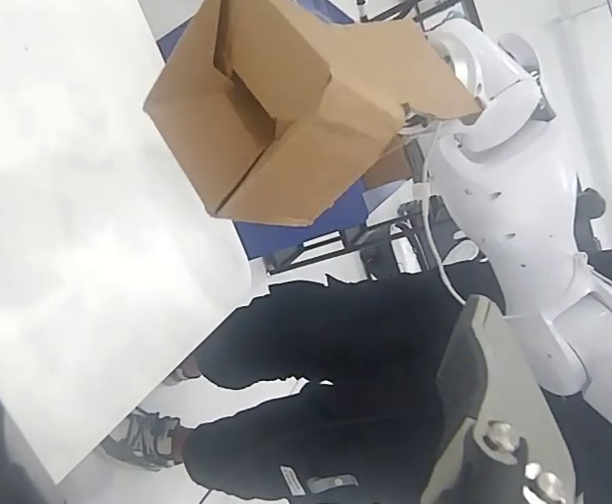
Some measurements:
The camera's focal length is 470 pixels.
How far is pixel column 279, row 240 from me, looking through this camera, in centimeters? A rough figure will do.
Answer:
80 cm
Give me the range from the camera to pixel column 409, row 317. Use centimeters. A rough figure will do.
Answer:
86 cm
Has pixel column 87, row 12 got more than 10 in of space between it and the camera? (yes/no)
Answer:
Yes
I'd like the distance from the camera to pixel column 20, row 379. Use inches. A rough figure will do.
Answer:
12 in
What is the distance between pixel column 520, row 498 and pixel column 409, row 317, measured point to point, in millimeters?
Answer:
794 mm
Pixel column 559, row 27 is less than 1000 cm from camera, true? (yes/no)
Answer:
Yes
